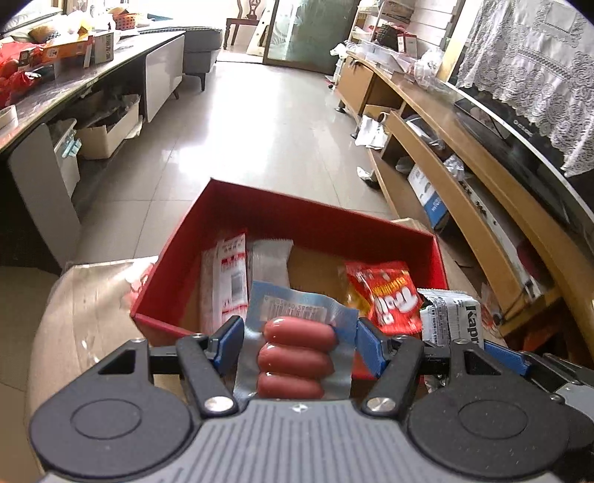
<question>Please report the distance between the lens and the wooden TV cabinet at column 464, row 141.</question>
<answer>50 centimetres</answer>
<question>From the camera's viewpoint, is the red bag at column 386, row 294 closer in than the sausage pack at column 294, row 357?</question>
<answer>nope</answer>
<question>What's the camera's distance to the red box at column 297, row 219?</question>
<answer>31 centimetres</answer>
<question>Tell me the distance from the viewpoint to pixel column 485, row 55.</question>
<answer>50 centimetres</answer>
